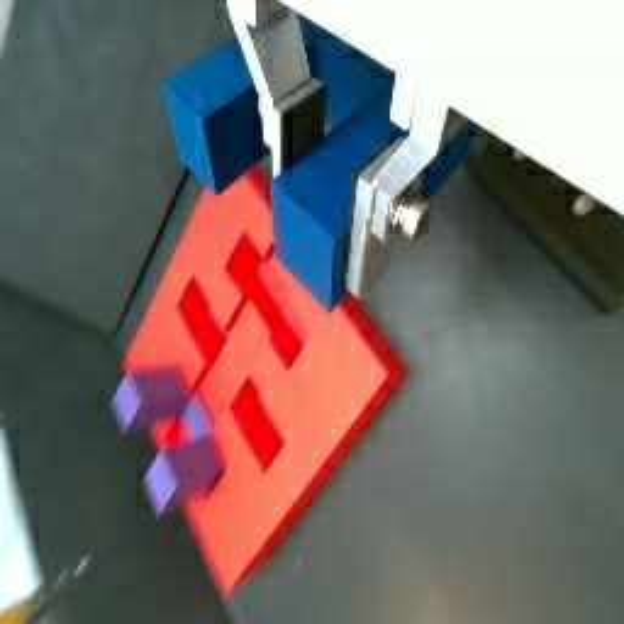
depth reading for the surface at x=69, y=588 - 14.5 inches.
greater camera distance (the surface at x=110, y=386, the surface at x=537, y=286) - The surface at x=110, y=386.
nearest to cam (the surface at x=20, y=340|the surface at x=593, y=464) - The surface at x=593, y=464.
the surface at x=330, y=315 depth from viewpoint - 12.2 inches.
distance between the surface at x=162, y=461 and the surface at x=537, y=286 - 12.6 inches.
real distance the surface at x=20, y=340 to the surface at x=69, y=588 - 9.7 inches.
